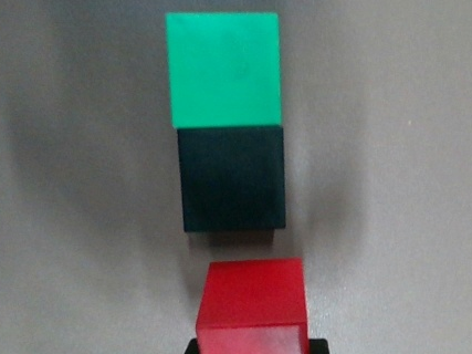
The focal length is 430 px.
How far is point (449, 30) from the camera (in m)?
0.172
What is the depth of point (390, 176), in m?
0.182
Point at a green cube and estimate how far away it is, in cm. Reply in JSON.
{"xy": [223, 54], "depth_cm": 12.6}
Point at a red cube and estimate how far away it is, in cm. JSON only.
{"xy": [251, 324], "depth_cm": 12.6}
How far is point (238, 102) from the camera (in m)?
0.129
